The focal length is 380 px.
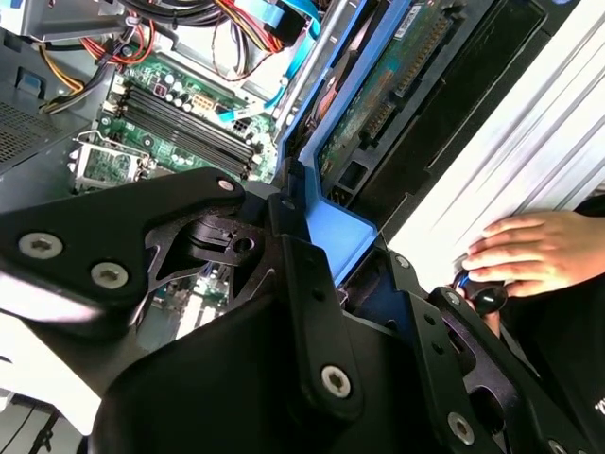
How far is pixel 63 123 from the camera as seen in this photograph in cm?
35.4

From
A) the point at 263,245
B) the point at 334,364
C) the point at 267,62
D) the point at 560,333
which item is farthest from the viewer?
the point at 560,333

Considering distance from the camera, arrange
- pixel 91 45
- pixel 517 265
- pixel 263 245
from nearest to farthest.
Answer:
pixel 263 245 → pixel 91 45 → pixel 517 265

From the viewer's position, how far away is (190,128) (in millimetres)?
370

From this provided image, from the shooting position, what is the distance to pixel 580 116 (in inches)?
15.34

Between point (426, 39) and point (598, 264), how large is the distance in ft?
1.497

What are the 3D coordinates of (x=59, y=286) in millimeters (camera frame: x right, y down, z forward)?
(-40, 10, 61)

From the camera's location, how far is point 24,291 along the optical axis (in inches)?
2.38

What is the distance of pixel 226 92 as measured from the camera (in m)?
0.363

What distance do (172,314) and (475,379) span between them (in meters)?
0.395

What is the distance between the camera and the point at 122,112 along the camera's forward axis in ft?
1.176

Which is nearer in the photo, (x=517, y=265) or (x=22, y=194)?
(x=22, y=194)

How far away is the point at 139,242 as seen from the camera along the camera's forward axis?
7.6cm

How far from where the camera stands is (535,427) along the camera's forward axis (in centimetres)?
8.4

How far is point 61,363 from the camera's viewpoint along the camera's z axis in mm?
62

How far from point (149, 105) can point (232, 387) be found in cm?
35.5

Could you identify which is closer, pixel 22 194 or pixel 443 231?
pixel 22 194

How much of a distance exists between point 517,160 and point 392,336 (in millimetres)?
401

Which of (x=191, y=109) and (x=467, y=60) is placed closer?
(x=467, y=60)

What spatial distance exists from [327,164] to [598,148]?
413mm

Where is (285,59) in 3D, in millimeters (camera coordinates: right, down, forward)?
(-14, -156, 351)

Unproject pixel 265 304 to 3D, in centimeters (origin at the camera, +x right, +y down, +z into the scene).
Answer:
(-0.8, 1.8, 8.4)

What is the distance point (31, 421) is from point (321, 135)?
5.843 feet
